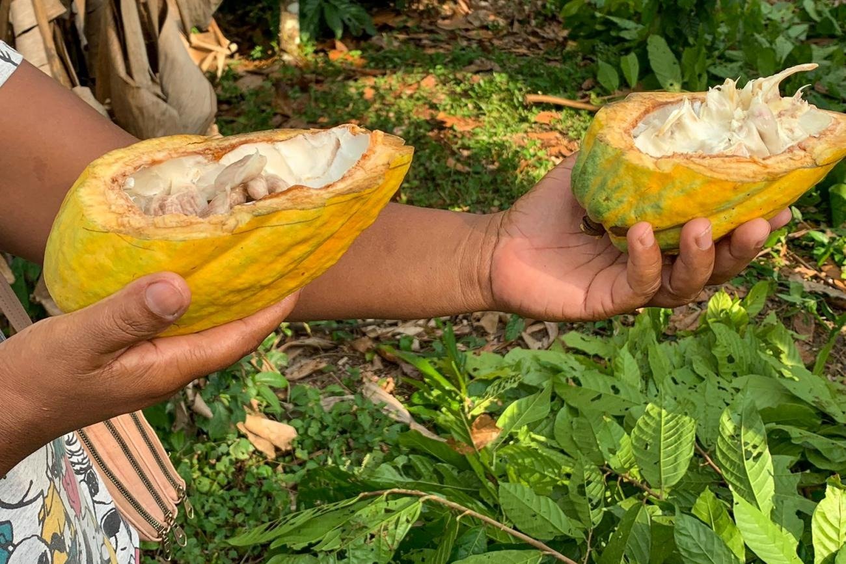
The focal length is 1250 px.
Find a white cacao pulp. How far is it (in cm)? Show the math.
Position in the image: (245, 174)
Endpoints: (129, 197), (368, 144)
Apparent span = sqrt((368 - 129)^2 + (197 - 144)^2) = 245 px
Physical span ≈ 11.1 cm
Depth = focal length * physical span / apparent span = 1250 * 11.1 / 245 = 56.6 cm
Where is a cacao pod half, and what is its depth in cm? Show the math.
Position in the image: (222, 216)
Endpoints: (47, 254), (405, 174)
Apparent span = sqrt((405 - 47)^2 + (254 - 174)^2) = 367 px
Physical span ≈ 15.6 cm
Depth = focal length * physical span / apparent span = 1250 * 15.6 / 367 = 53.1 cm
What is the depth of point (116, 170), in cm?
54.3
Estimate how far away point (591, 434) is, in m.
0.811
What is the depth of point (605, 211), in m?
0.609
